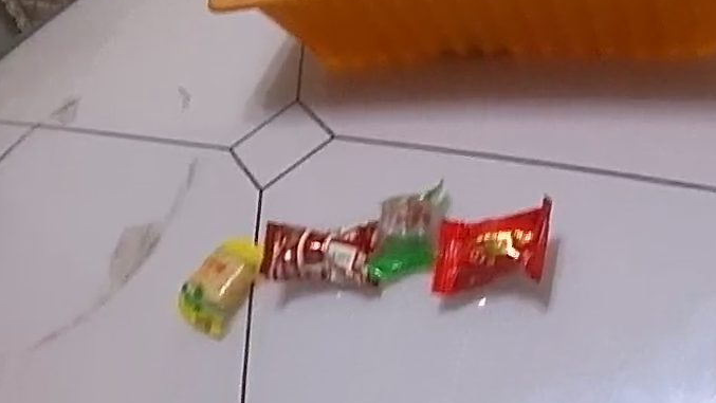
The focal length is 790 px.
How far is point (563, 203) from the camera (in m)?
0.32
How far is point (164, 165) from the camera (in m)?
0.43
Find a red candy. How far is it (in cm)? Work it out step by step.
Position in the image: (475, 252)
Edge pixels: (437, 254), (548, 239)
Apparent size = √((548 - 437)² + (254 - 239)²) = 112 px
Physical size ≈ 4.4 cm
Depth = focal length × physical size / apparent size = 790 × 4.4 / 112 = 31.0 cm
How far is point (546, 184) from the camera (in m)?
0.33
